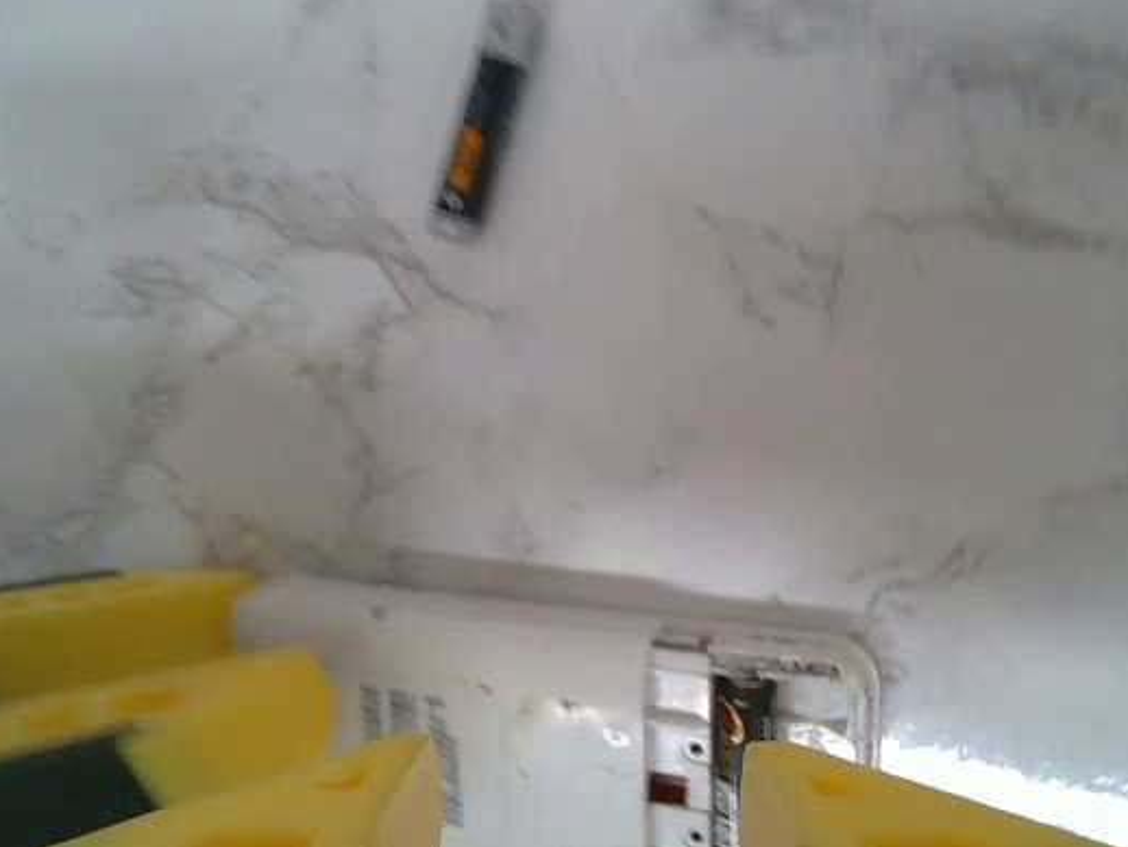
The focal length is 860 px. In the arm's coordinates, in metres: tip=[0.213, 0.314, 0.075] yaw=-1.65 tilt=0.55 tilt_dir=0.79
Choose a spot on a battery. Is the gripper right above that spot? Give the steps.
Battery: at (743, 695)
Where the gripper would land: (729, 643)
Error right in the picture ≈ 0.004 m
Error up in the picture ≈ -0.008 m
Picture right, in the arm's axes = (cos(yaw), sin(yaw)) = (cos(-1.65), sin(-1.65)) = (-0.079, -0.997)
Picture up, in the arm's axes = (-sin(yaw), cos(yaw)) = (0.997, -0.079)
Move = error right · picture right + error up · picture up = 0.004 · (-0.079, -0.997) + (-0.008) · (0.997, -0.079) = (-0.008, -0.003) m
New position = tip + move = (0.213, 0.314) + (-0.008, -0.003) = (0.205, 0.311) m
Length of the move = √((-0.008)² + (-0.003)²) = 0.009 m
Lined up (within 0.02 m)? 0.009 < 0.02, so yes
